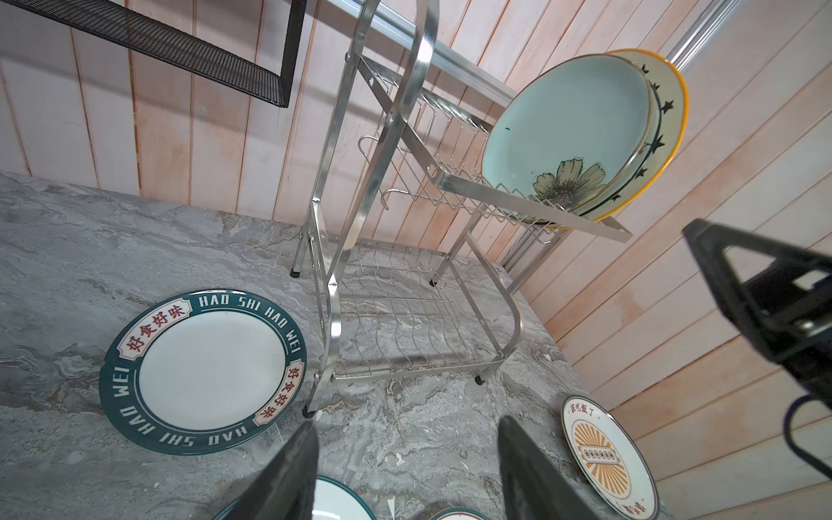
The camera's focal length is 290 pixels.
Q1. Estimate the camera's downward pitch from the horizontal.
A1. roughly 33°

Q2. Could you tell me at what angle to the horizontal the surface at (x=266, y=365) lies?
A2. roughly 10°

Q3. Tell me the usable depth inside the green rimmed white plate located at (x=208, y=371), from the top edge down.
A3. roughly 18 mm

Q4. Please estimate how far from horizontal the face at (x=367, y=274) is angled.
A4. roughly 1°

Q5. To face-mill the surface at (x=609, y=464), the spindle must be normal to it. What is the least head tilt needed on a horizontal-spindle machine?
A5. roughly 87°

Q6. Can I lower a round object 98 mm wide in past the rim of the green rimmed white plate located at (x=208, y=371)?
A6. yes

